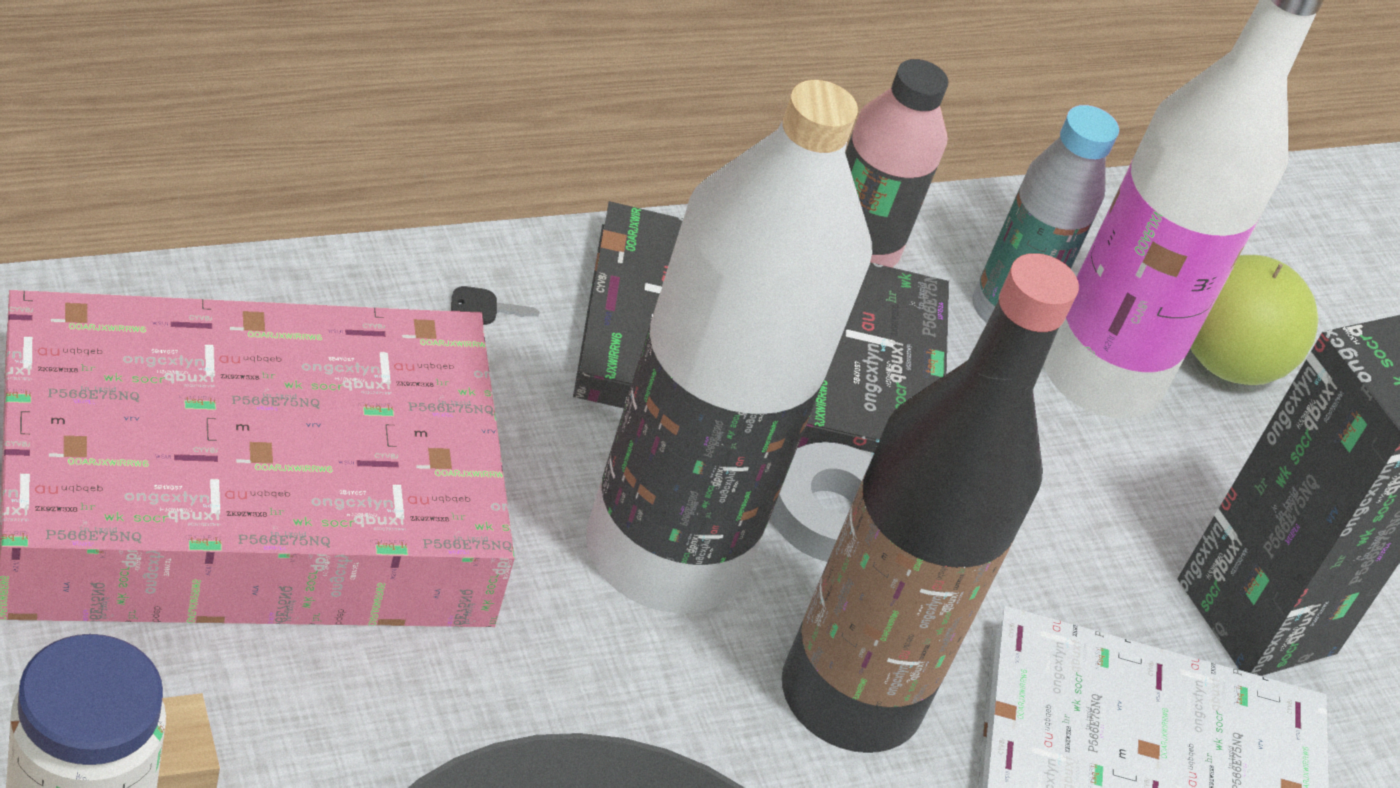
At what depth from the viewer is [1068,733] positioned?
4.252ft

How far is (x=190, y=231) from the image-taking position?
2.35m

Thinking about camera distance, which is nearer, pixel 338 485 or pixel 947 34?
pixel 338 485

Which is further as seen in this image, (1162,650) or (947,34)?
(947,34)

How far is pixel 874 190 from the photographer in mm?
1478

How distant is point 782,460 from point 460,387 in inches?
6.92

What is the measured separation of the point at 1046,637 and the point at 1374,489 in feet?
0.61

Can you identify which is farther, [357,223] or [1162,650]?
[357,223]

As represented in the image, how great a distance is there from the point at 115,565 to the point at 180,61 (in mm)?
1387

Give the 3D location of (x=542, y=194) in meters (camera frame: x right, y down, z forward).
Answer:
(-0.153, -0.194, 2.497)

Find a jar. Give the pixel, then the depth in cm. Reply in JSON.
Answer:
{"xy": [87, 717], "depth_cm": 101.3}

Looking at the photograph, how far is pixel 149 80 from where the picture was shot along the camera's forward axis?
2477 mm

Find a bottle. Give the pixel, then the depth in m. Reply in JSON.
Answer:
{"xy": [898, 155], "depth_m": 1.457}

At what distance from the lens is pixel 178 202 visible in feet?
7.79

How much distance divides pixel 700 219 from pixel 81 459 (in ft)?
1.05

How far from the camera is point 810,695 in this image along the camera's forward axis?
127.1 centimetres

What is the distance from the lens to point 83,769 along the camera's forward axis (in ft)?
3.34

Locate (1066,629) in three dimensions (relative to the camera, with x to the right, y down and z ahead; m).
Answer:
(0.192, 0.123, 1.343)

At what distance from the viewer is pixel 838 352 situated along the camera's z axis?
1.44 meters
